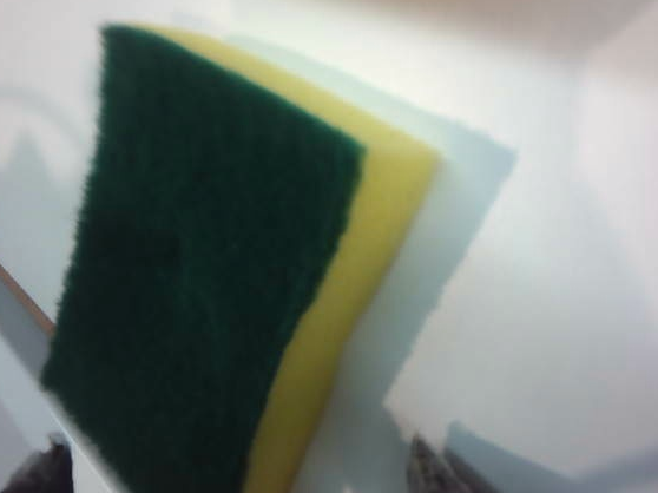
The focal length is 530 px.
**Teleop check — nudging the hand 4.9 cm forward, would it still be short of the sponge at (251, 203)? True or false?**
False

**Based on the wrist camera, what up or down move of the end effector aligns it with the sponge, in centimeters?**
Shift 3.8 cm up to line up.

